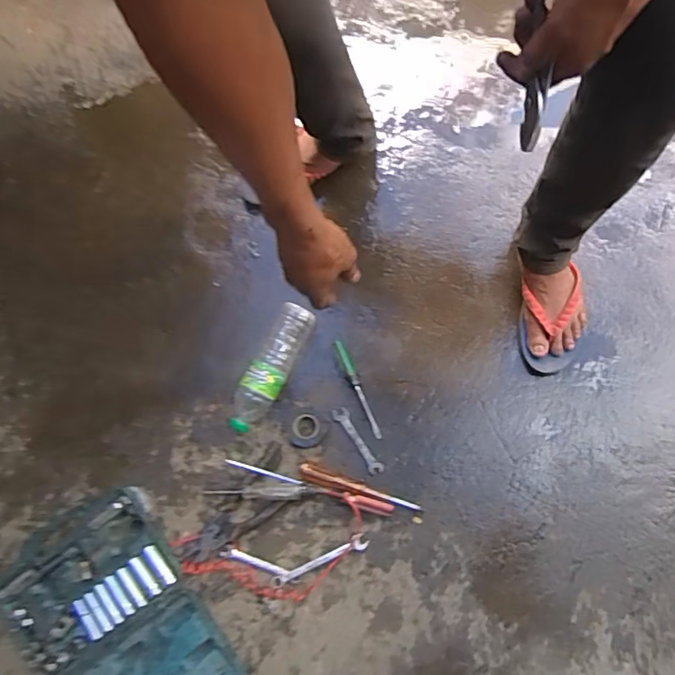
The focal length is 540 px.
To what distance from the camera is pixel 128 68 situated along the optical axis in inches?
42.86

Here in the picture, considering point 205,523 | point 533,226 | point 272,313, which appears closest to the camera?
point 533,226

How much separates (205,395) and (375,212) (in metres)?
0.434

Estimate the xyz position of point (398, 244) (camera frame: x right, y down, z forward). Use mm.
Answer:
(112, -163, 944)

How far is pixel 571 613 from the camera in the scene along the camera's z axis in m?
0.756

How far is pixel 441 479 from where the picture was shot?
2.722ft

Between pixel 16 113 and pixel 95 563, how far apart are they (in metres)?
0.840

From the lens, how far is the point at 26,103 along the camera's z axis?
109.6 cm

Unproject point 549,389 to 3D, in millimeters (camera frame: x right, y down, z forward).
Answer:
(352, 85, 849)

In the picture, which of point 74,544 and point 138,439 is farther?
point 138,439

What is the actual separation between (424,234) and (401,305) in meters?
0.139

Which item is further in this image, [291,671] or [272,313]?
[272,313]

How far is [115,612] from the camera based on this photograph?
0.791 m

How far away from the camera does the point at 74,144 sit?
1080 millimetres

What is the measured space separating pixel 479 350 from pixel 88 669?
742mm

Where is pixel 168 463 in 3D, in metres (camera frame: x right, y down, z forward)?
(-0.268, 0.204, 0.893)

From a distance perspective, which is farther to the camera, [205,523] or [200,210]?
[200,210]

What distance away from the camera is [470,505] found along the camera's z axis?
81.8cm

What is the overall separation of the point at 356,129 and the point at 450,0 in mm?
432

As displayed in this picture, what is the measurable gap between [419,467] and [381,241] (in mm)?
400

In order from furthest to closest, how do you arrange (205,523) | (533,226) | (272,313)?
(272,313), (205,523), (533,226)

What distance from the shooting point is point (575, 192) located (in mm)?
631

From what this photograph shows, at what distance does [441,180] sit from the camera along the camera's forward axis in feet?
3.153
